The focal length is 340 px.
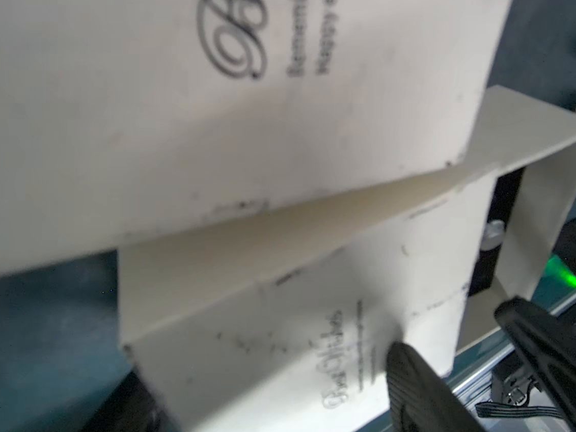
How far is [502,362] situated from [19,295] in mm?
308

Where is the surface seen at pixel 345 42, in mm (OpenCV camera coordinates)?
(8, -22, 44)

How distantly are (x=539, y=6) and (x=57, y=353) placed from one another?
0.550 feet

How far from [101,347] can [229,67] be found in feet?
0.33

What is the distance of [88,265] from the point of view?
0.301 ft

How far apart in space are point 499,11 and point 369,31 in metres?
0.02

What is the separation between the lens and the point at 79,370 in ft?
0.36

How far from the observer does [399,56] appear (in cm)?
4.8

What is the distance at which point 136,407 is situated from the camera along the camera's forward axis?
0.08 metres

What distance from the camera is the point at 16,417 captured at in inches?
4.37

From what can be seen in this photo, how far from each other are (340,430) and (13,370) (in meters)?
0.09

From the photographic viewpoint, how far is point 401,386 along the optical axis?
9.2 cm

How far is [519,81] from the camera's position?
0.351 feet

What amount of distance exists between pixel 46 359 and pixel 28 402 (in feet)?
0.06

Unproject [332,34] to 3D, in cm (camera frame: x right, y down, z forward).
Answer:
(0.6, -2.3, 4.3)

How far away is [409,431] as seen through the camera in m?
0.09

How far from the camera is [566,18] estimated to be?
0.10 metres

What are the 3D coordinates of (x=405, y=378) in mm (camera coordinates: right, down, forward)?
(29, 37, 89)
